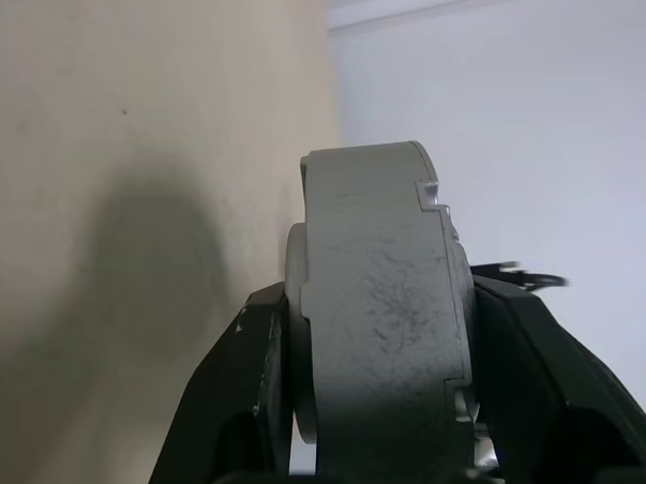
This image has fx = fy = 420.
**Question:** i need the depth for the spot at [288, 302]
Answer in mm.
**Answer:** Approx. 83 mm.

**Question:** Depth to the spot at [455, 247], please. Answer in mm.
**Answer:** Approx. 83 mm.

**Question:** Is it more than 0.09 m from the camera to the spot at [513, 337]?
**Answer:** No.

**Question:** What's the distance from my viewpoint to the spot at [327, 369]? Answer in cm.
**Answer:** Approx. 7.3 cm.

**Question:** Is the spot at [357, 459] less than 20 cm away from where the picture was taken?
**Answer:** Yes.

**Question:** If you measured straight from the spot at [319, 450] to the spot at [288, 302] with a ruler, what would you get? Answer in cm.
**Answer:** Approx. 2.7 cm.

